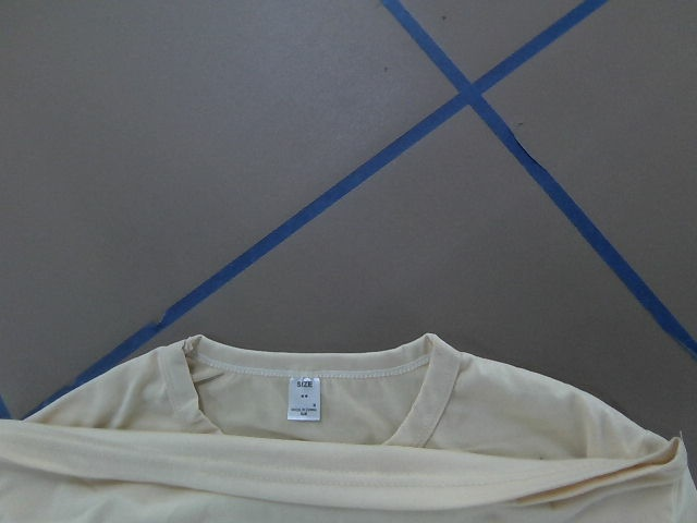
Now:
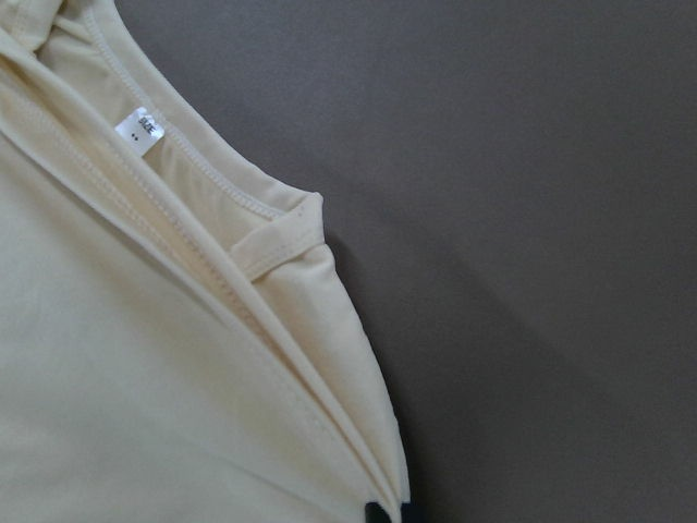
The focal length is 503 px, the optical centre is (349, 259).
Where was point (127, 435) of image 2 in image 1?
out of view
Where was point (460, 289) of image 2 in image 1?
out of view
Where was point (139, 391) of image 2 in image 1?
out of view
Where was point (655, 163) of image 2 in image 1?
out of view
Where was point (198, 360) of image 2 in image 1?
out of view
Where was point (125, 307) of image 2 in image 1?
out of view
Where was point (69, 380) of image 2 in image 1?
out of view
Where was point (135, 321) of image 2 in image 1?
out of view
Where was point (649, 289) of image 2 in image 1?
out of view
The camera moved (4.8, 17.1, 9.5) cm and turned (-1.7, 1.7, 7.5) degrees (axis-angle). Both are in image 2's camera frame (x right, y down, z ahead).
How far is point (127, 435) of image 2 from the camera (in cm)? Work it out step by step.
In image 1: out of view, so can't triangulate
Estimated depth ≈ 20.7 cm
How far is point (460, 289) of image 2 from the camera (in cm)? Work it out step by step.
In image 1: out of view, so can't triangulate
Estimated depth ≈ 20.1 cm
